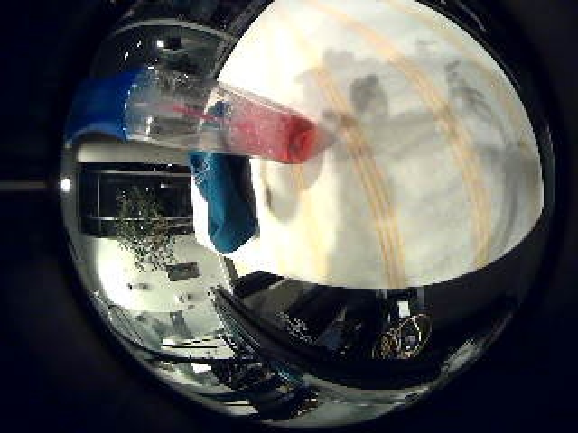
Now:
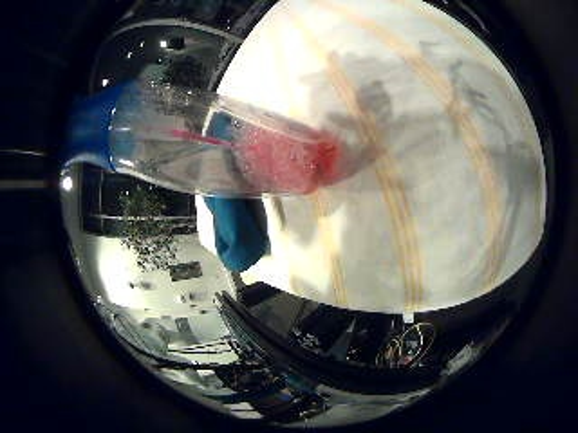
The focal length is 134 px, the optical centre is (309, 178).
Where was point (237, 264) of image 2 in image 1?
[227, 245]
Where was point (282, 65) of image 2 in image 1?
[276, 64]
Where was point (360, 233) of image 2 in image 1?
[337, 205]
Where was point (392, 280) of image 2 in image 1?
[370, 253]
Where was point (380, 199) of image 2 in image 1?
[353, 172]
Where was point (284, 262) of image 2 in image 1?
[272, 243]
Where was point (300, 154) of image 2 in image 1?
[278, 125]
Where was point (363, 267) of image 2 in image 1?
[342, 240]
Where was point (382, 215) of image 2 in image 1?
[355, 187]
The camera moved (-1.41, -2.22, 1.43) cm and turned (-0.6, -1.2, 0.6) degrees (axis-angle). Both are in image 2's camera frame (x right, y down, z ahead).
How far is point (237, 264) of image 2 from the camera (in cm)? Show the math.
Same point in image 1: (227, 245)
Lens distortion: too large to triangulate
Estimated depth ≈ 14.1 cm
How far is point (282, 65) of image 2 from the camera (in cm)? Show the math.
Same point in image 1: (276, 64)
Lens distortion: too large to triangulate
Estimated depth ≈ 18.6 cm
